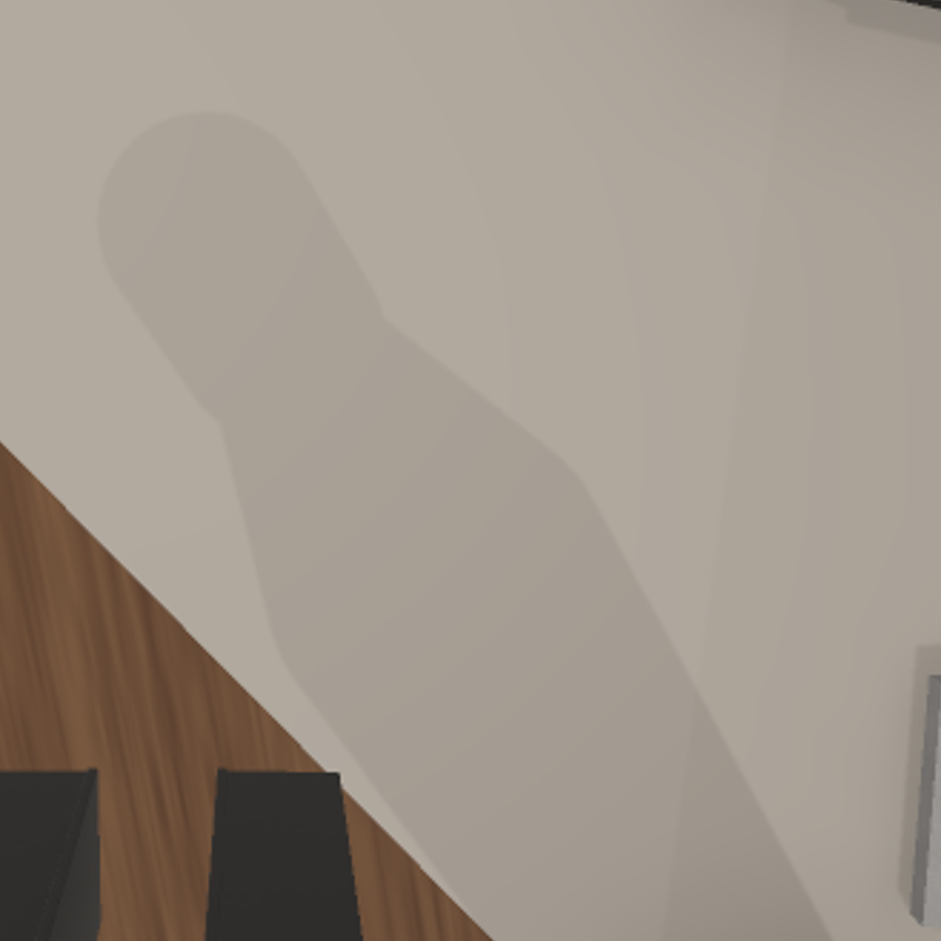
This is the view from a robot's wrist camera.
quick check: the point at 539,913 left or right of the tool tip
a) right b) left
a

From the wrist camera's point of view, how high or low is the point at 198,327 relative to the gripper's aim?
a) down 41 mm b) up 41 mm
b

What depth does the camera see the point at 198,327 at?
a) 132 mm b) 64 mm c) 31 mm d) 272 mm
d

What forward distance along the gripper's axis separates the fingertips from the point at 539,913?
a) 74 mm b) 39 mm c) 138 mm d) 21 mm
c

